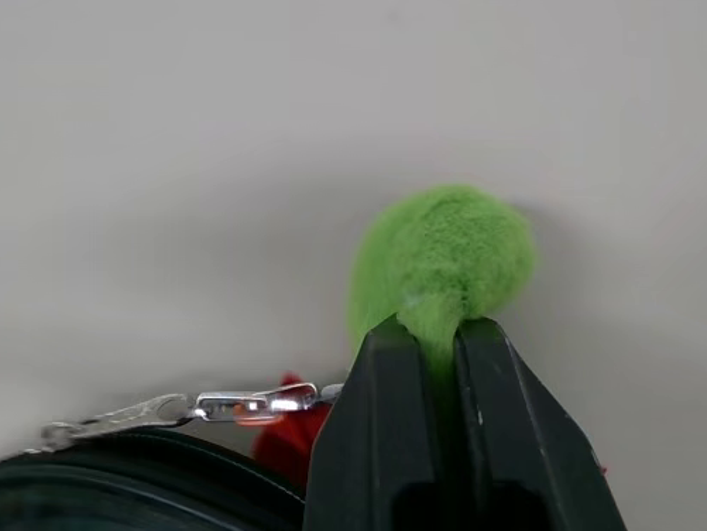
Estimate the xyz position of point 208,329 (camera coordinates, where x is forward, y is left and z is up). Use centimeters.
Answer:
(12.0, 3.1, -1.4)

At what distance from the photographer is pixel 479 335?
78 mm

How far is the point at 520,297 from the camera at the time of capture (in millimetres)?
100

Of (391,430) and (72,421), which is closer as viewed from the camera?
(391,430)

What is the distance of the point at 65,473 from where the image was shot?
10.7 centimetres

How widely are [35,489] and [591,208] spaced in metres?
0.12

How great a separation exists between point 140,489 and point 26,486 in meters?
0.03

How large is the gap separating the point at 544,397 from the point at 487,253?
1.02 inches

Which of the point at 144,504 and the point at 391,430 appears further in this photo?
the point at 144,504

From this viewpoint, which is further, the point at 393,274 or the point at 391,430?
the point at 393,274

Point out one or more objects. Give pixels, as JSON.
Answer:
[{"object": "small silver chain", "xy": [196, 403]}]

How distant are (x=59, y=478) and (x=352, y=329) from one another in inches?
2.48

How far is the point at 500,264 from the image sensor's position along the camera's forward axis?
0.287 feet

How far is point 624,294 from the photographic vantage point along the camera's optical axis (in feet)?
0.32

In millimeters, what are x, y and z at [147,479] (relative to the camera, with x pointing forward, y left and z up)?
(105, 39, -40)

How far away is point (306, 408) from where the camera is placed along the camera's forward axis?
0.348ft

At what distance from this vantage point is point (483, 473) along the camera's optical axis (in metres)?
0.06

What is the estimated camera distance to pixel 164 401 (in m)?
0.12
